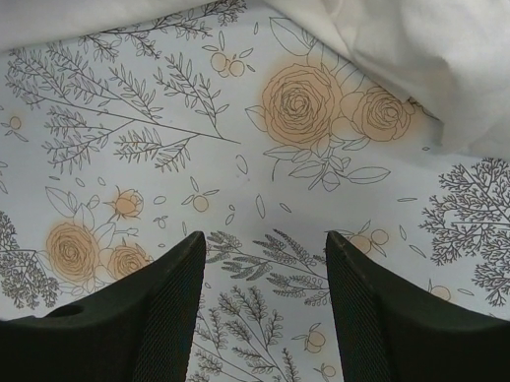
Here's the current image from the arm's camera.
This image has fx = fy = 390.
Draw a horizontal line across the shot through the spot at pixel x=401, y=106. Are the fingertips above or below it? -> Below
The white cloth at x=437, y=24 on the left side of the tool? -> No
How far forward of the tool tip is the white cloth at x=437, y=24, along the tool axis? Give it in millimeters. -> 36 millimeters
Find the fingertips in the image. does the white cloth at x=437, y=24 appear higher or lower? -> Higher
